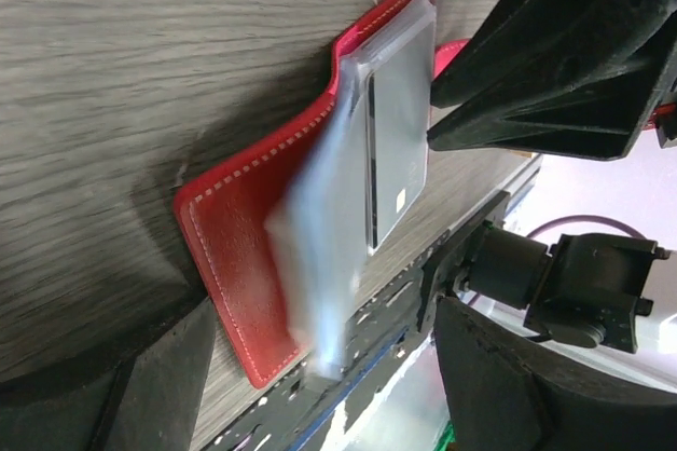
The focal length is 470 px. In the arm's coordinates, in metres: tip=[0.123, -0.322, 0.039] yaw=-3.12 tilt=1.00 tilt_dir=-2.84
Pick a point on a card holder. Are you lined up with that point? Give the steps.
Card holder: pixel (225, 203)
Going straight down, the gripper lands at: (273, 280)
Offset right in the image ≈ -0.013 m
Offset up in the image ≈ 0.036 m
Image right, in the arm's axes = (cos(yaw), sin(yaw)) = (cos(-3.12), sin(-3.12)) = (-1.000, -0.022)
Image up, in the arm's axes = (-sin(yaw), cos(yaw)) = (0.022, -1.000)
Move = offset right · image right + offset up · image up = -0.013 · (-1.000, -0.022) + 0.036 · (0.022, -1.000) = (0.014, -0.036) m
Target = tip + move = (0.123, -0.322) + (0.014, -0.036) = (0.137, -0.358) m
Distance to move = √(0.014² + (-0.036)²) = 0.039 m
Lined up (within 0.02 m)? 0.039 ≥ 0.02, so no
